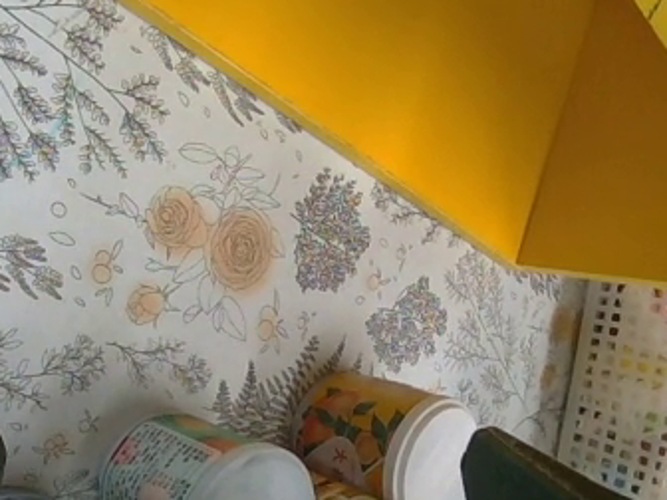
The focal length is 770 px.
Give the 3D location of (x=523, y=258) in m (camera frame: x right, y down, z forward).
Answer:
(0.120, 0.007, 0.514)

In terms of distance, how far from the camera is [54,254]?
293 mm

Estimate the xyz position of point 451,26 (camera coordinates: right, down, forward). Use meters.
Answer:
(0.061, -0.118, 0.439)

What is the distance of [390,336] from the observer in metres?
0.451

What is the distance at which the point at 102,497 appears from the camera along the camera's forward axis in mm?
309

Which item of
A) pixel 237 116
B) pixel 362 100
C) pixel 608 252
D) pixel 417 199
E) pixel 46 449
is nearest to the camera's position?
pixel 46 449

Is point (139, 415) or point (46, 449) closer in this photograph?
point (46, 449)

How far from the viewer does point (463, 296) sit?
19.74 inches

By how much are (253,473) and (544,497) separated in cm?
19.6

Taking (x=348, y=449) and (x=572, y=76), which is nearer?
(x=348, y=449)

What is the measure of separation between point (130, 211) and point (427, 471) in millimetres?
182

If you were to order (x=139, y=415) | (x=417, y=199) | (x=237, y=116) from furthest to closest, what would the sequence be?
1. (x=417, y=199)
2. (x=237, y=116)
3. (x=139, y=415)

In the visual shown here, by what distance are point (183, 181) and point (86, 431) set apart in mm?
115

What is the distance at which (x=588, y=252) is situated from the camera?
0.487 m

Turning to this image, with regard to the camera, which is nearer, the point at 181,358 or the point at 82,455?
the point at 82,455

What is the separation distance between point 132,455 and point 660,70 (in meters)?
0.388

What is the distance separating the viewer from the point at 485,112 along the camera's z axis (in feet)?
1.542

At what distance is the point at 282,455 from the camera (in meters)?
0.300

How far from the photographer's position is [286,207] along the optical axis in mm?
381

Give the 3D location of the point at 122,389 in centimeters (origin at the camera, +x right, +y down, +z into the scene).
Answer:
(-9.1, 6.0, 32.0)

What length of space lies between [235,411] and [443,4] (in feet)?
0.786

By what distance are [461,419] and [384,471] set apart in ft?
0.160

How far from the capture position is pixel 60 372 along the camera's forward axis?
29.8 cm
